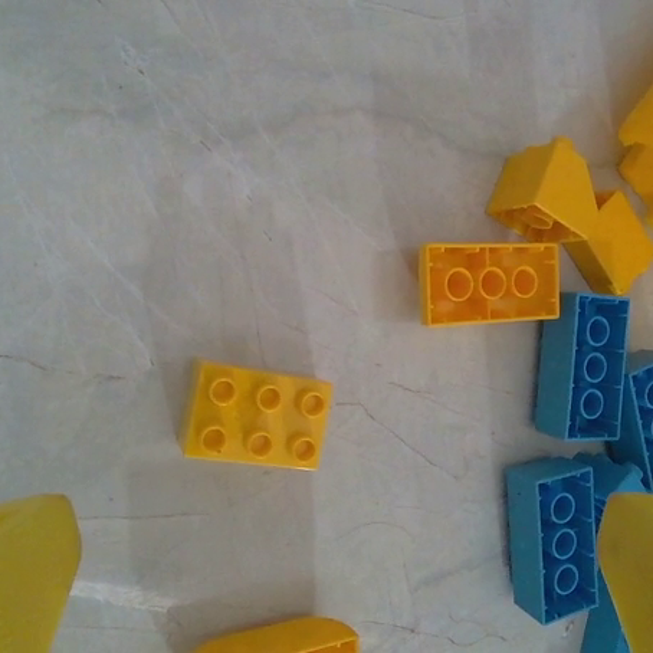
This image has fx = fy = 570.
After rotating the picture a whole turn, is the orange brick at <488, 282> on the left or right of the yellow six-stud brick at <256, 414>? right
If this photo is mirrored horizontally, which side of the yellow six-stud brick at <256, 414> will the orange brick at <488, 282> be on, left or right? left
